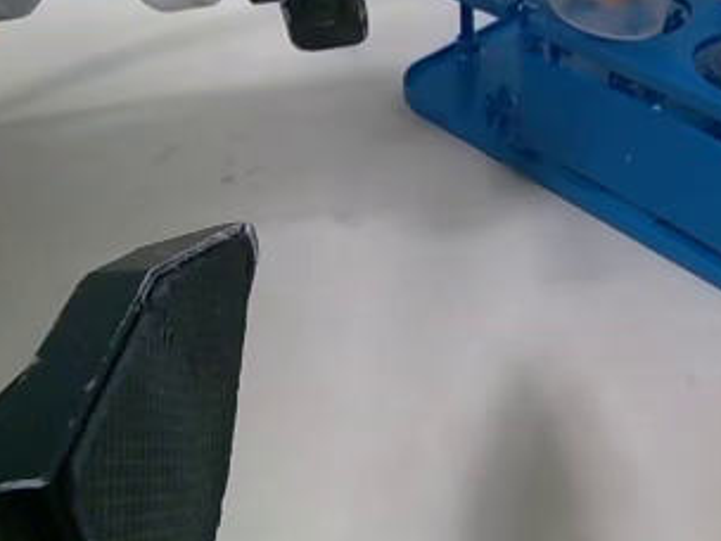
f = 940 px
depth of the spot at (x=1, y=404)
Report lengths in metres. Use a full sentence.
The estimated depth of the spot at (x=1, y=404) from the camera is 0.071 meters.
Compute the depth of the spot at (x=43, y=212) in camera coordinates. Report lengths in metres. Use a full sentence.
In this image, the depth of the spot at (x=43, y=212) is roughly 0.244 meters.
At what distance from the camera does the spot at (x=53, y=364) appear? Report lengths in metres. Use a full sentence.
The spot at (x=53, y=364) is at a depth of 0.073 meters.
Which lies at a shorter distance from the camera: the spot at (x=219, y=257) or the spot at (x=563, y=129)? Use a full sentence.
When the spot at (x=219, y=257) and the spot at (x=563, y=129) are compared by distance to the camera, the closer is the spot at (x=219, y=257).
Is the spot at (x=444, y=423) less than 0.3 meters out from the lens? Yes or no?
yes
